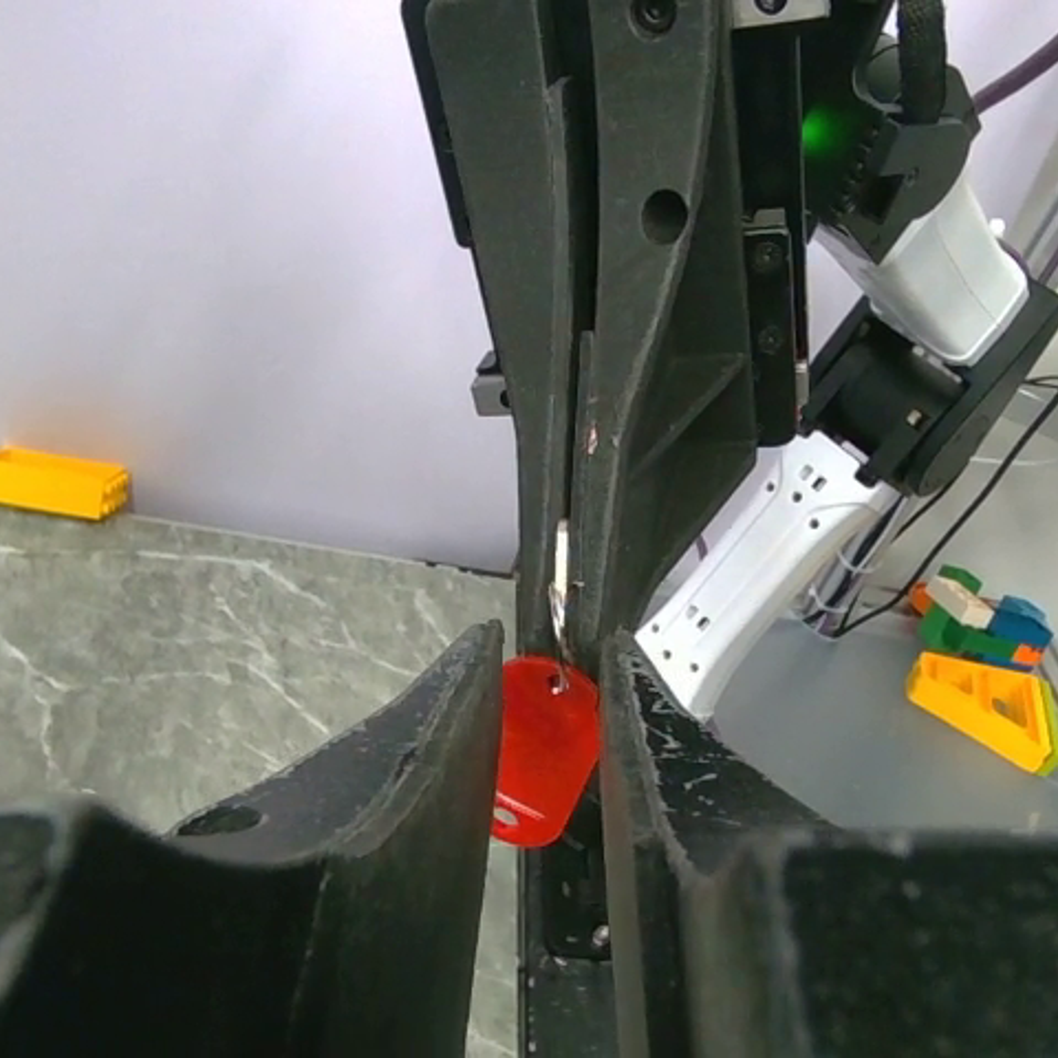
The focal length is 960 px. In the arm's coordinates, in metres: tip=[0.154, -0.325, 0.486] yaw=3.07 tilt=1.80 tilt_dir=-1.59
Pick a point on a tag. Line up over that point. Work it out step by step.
Tag: pixel (547, 693)
Going straight down, the gripper lands: below the picture
Gap right in the picture ≈ 0.002 m
Gap up in the picture ≈ 0.000 m
Picture right, in the arm's axes = (cos(yaw), sin(yaw)) = (cos(3.07), sin(3.07)) = (-0.997, 0.072)
Picture up, in the arm's axes = (-sin(yaw), cos(yaw)) = (-0.072, -0.997)
Move = gap right * picture right + gap up * picture up = 0.002 * (-0.997, 0.072) + 0.000 * (-0.072, -0.997) = (-0.002, 0.000) m
New position = tip + move = (0.154, -0.325) + (-0.002, 0.000) = (0.152, -0.325) m
Distance to move = sqrt((-0.002)^2 + 0.000^2) = 0.002 m
Lined up to begin with (within 0.02 m)? 0.002 < 0.02, so yes
